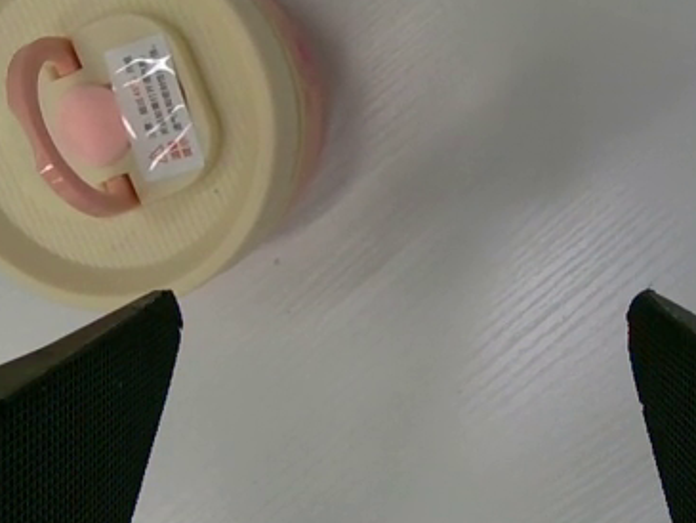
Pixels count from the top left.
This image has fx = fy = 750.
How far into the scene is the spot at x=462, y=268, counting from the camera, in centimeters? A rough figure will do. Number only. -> 28
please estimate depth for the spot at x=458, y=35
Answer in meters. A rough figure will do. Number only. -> 0.26
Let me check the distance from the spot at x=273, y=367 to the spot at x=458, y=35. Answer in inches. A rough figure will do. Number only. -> 6
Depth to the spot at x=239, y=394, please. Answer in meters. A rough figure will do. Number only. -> 0.32
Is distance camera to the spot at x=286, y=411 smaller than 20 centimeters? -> No.
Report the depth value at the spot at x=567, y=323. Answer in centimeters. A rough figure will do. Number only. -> 28
